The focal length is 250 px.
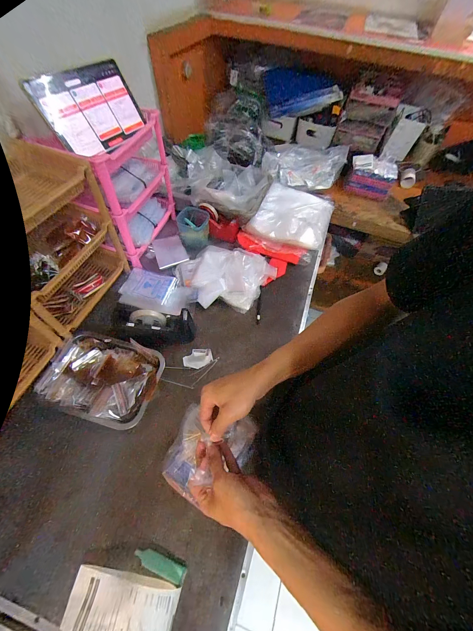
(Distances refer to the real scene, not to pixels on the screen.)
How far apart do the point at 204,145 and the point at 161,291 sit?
662 millimetres

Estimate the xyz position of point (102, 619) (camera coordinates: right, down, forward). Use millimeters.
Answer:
(-212, 482, 395)

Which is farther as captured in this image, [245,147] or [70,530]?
[245,147]

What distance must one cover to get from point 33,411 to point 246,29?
1710mm

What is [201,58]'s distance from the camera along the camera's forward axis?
98.6cm

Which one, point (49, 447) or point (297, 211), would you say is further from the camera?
point (297, 211)

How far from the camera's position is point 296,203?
1007 millimetres

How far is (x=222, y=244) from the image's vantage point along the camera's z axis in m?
0.898

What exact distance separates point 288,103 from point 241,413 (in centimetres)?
152.3

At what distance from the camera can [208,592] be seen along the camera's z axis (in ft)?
1.508

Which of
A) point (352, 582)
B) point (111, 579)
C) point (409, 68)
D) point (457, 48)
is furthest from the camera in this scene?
point (409, 68)

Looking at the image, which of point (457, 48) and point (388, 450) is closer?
point (388, 450)

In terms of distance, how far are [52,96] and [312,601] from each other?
0.965 metres

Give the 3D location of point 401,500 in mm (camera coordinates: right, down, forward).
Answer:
(256, 287, 386)

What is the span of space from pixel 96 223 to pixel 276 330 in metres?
0.581

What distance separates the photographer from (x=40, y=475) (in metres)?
0.500

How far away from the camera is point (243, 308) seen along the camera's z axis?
2.525ft

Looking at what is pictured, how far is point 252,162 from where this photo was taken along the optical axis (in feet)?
3.409

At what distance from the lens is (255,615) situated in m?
1.005

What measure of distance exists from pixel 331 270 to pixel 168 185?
1273 millimetres

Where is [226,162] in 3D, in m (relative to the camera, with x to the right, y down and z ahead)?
(-0.041, -0.635, 1.032)

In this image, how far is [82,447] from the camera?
532 millimetres

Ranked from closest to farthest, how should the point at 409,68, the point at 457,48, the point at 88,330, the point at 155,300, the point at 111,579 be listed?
1. the point at 111,579
2. the point at 88,330
3. the point at 155,300
4. the point at 457,48
5. the point at 409,68
